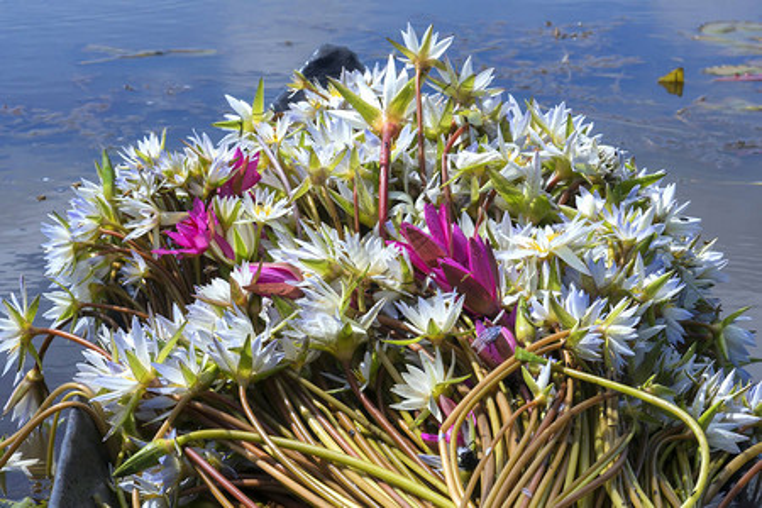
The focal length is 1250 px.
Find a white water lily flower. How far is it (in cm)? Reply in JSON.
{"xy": [331, 319], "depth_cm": 109.8}
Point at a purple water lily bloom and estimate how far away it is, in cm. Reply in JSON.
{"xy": [454, 261], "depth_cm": 113.7}
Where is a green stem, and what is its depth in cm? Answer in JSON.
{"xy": [420, 126], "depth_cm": 131.2}
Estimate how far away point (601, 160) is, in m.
1.29
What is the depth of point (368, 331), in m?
1.14
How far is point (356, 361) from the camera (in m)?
1.16
